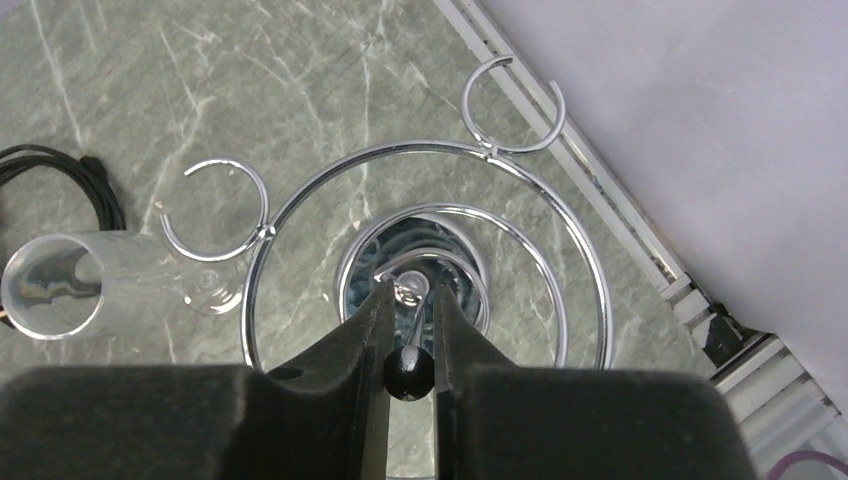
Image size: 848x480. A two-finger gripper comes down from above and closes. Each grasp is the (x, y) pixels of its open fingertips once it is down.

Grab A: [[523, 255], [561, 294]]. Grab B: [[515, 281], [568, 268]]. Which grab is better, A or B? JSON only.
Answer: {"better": "B", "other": "finger_hits_object"}

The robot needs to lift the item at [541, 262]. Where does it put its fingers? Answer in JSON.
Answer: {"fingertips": [[530, 285], [560, 272]]}

